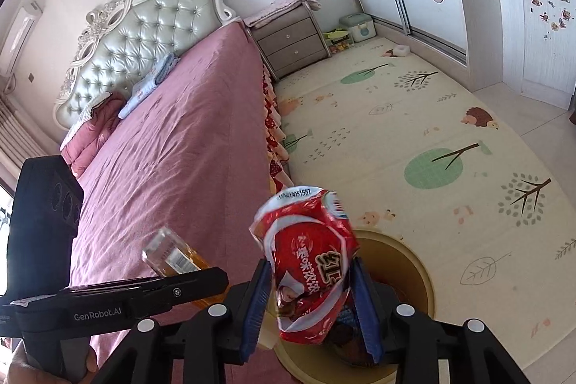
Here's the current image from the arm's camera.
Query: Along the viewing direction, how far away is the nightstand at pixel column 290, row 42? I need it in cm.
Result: 135.0 cm
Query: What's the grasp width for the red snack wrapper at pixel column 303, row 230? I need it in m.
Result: 0.041 m
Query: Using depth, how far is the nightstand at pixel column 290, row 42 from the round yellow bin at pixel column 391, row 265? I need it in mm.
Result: 1505 mm
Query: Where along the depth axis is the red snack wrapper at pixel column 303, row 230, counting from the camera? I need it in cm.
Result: 11.9 cm
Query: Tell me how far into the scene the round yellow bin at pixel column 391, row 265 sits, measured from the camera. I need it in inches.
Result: 18.0 in
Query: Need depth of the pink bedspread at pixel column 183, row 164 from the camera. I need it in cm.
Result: 34.9 cm
